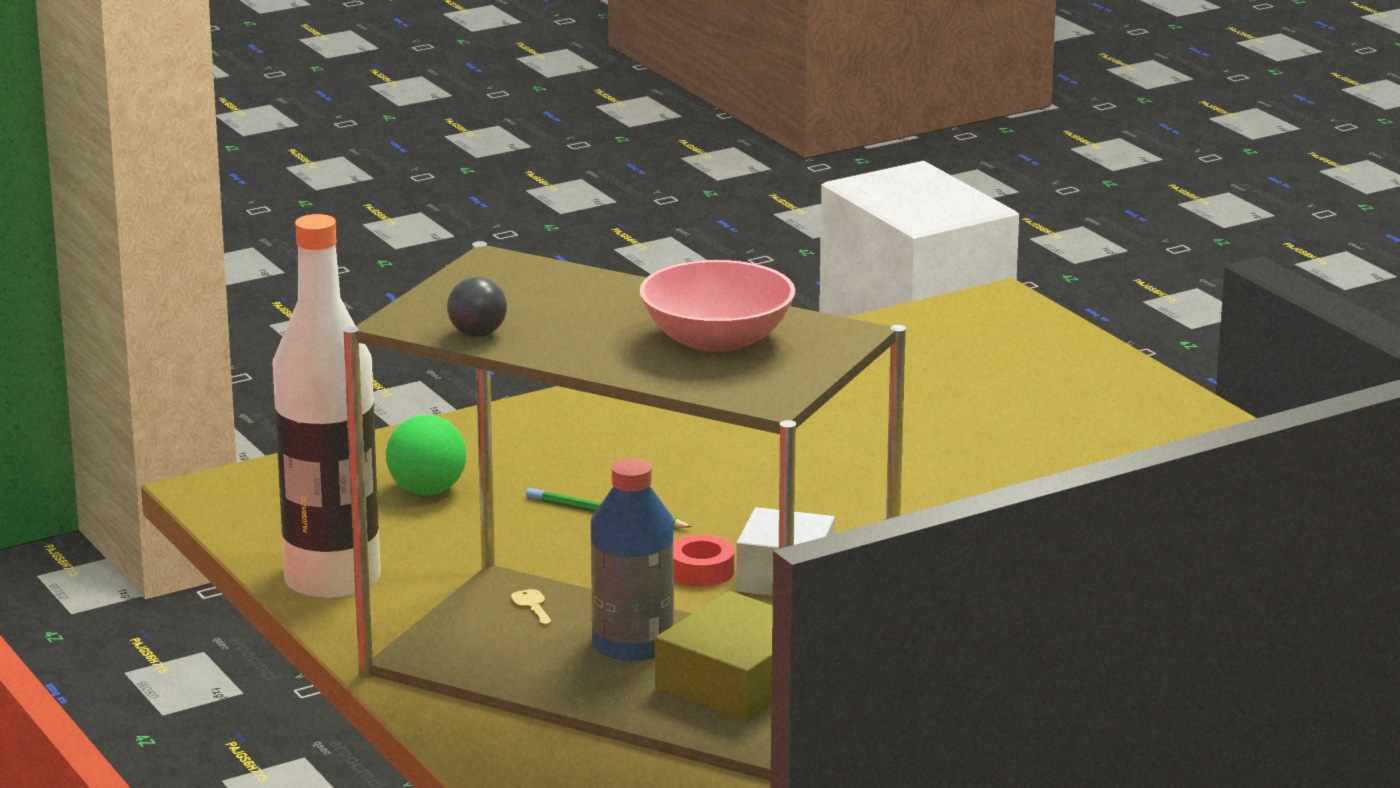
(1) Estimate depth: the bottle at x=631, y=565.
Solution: approx. 2.58m
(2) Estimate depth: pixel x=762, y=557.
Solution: approx. 2.72m
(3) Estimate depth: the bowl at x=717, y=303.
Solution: approx. 2.51m
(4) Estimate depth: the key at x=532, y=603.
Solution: approx. 2.69m
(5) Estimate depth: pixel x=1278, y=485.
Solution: approx. 2.11m
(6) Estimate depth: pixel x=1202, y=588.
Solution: approx. 2.11m
